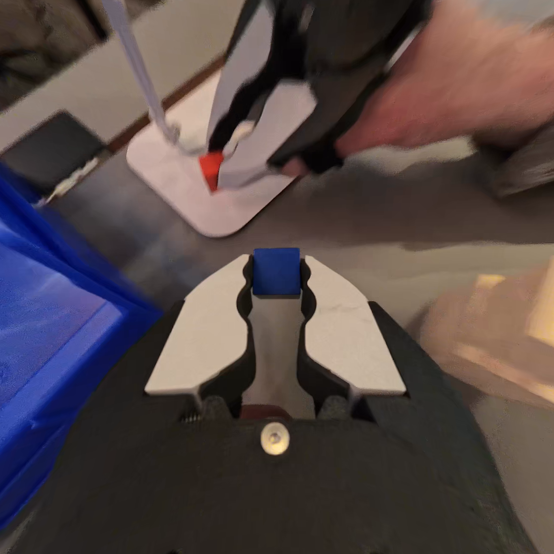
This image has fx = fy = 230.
Assess if the blue cube at (276, 273) is at a larger distance from the camera than the desk at (359, 215).

no

How far is the point at (248, 13) from where the picture was taken (centimeters)? Use a full sentence.

The estimated depth of the point at (248, 13) from the camera is 13.2 centimeters.

Give an estimate of the distance between the blue cube at (276, 273) and the desk at (359, 215). I need it in centimeters. Use a full sentence.

Measured point to point, the blue cube at (276, 273) and the desk at (359, 215) are 12.3 centimeters apart.

Given the point at (458, 19) and the point at (252, 350), return the one closer to the camera. Use a full sentence.

In this photo, of the point at (458, 19) and the point at (252, 350), the one closer to the camera is the point at (252, 350).

How far from the point at (32, 383) is the point at (139, 387) (centimeters)? Use a full sentence.

The distance from the point at (139, 387) to the point at (32, 383) is 8.7 centimeters.

Which object lies further away from the lens, the point at (47, 366) or the point at (139, 387)? Use a full sentence.

Checking the point at (47, 366) against the point at (139, 387), the farther from the camera turns out to be the point at (47, 366).

Tell me how far into the scene the point at (32, 383) sits, measured from the camera. I need it in centimeters. Tell me briefly.

The scene depth at the point at (32, 383) is 10.5 centimeters.

